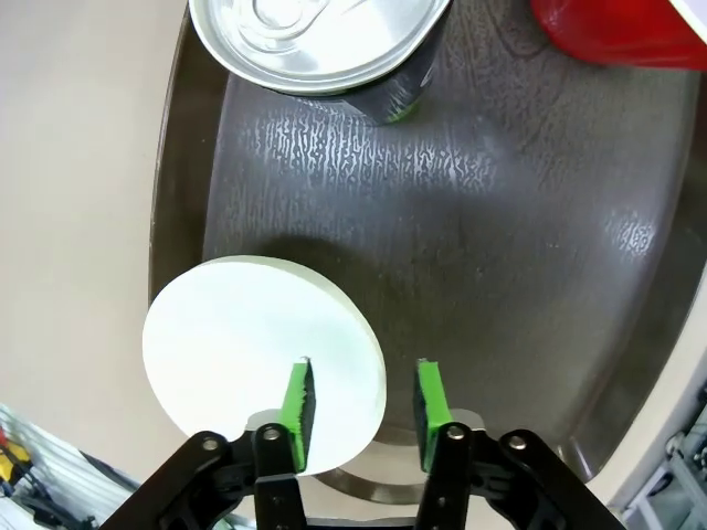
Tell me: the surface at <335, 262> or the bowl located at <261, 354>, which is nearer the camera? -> It's the bowl located at <261, 354>.
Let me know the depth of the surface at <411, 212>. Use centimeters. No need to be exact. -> 19 cm, roughly.
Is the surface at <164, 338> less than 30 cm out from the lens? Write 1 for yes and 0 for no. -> 1
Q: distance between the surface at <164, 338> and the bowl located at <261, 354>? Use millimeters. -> Looks like 45 mm.
